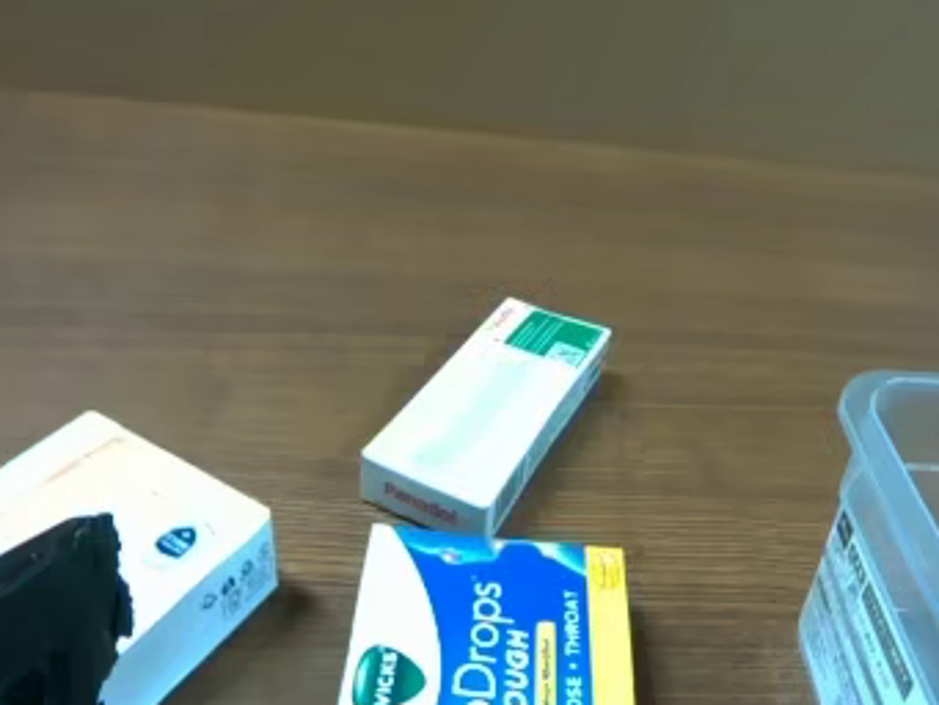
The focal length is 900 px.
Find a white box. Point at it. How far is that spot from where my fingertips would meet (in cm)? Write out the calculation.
Where the fingertips would meet: at (549, 563), depth ≈ 9.5 cm
White box: at (450, 464), depth ≈ 30.5 cm
Ahead = object depth - fingertip depth = 30.5 - 9.5 = 21.0 cm
Right of the fingertips ≈ -3.6 cm
Down from the fingertips ≈ 4.0 cm
Straight-line distance = √(ahead² + right² + down²) = √(21.0² + (-3.6)² + 4.0²) = 21.7 cm
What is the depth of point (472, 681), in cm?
23.0
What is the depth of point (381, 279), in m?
0.444
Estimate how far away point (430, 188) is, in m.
0.537
